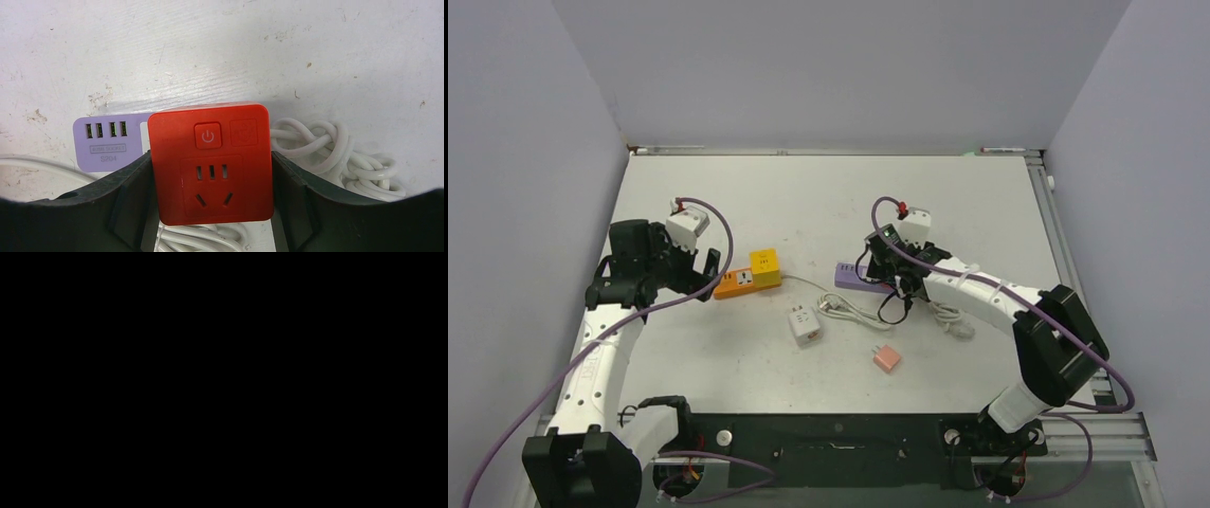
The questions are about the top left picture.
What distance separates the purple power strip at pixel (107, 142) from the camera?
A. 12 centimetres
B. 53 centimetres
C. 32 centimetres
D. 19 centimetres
D.
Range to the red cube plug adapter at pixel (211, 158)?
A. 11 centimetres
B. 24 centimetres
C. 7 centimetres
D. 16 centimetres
A.
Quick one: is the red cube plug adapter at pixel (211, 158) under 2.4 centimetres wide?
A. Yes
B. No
B.
